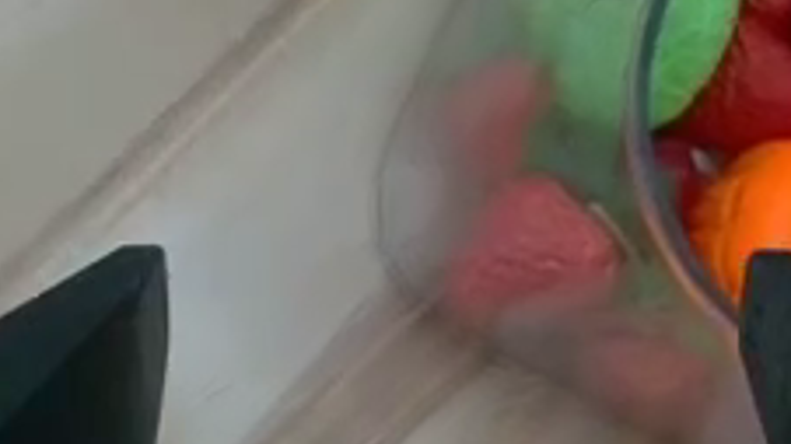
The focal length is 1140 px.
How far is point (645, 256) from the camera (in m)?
0.232
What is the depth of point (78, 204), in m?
0.219
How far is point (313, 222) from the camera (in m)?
0.237
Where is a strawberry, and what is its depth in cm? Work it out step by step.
Position in the image: (537, 256)
Endpoints: (477, 329), (584, 208)
Span in pixels = sqrt((584 - 477)^2 + (329 - 208)^2) = 162 px
Physical span: about 3.5 cm
Depth = focal length * physical span / span in pixels = 1140 * 3.5 / 162 = 24.6 cm
